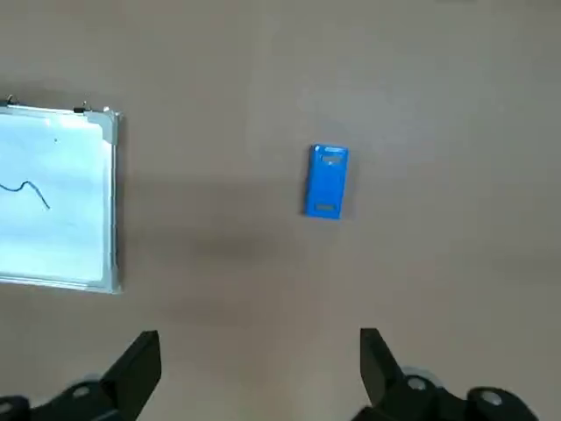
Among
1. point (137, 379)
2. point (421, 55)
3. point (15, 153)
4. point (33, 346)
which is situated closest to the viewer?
point (137, 379)

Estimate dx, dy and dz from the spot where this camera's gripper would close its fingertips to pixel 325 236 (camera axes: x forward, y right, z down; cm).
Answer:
(39.9, 8.0, -1.5)

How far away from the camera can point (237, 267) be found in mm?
571

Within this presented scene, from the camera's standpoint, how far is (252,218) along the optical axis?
554mm

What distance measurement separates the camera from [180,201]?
1.817 feet

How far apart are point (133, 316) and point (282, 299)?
0.870ft

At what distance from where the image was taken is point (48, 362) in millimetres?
618

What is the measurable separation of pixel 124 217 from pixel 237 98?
0.887ft

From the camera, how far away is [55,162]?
0.54 metres

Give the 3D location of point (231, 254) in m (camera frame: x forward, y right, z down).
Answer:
(0.567, -0.083, 0.071)

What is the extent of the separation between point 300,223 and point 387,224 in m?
0.14

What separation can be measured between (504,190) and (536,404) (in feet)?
1.28

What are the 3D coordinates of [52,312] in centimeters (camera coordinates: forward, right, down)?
(59.9, -40.9, 17.9)

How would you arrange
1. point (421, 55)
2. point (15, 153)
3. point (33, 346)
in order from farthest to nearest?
point (33, 346) → point (15, 153) → point (421, 55)

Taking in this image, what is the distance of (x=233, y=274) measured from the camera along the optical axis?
0.57 meters

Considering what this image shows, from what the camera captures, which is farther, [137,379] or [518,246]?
[518,246]

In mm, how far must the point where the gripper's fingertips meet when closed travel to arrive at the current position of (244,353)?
489

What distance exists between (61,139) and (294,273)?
0.43 metres

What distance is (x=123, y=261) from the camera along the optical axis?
0.58 m

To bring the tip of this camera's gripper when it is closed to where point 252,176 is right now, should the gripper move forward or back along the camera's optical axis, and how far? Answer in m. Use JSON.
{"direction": "forward", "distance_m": 0.386}

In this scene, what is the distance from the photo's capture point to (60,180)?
544 millimetres

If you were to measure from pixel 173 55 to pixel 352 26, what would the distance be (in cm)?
27.2

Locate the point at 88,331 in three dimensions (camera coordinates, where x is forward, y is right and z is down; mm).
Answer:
(603, -345, 213)

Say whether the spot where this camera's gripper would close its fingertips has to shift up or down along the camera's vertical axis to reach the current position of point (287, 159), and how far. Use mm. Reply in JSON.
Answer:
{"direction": "up", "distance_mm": 138}

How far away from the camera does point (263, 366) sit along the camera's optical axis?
1.978ft

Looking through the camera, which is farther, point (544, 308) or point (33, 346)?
point (33, 346)
